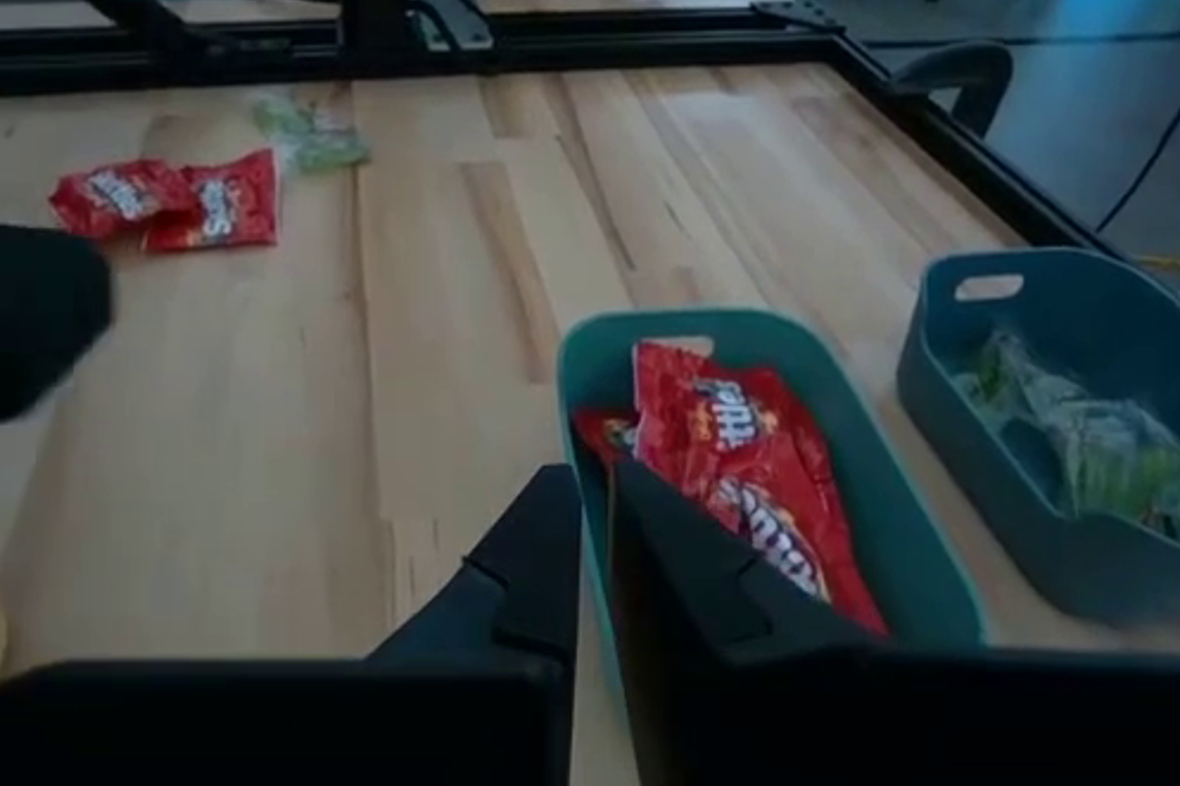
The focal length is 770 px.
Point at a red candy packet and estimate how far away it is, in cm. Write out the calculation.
Pixel: (115, 195)
Endpoints: (59, 215), (179, 177)
Apparent size = sqrt((179 - 59)**2 + (215 - 177)**2) = 126 px
Real size ~ 6.8 cm
Depth = focal length * real size / apparent size = 770 * 6.8 / 126 = 41.6 cm
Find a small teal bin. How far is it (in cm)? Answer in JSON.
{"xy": [1105, 326], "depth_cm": 33.8}
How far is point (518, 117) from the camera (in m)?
0.542
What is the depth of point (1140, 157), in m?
2.253
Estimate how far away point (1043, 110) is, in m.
2.467
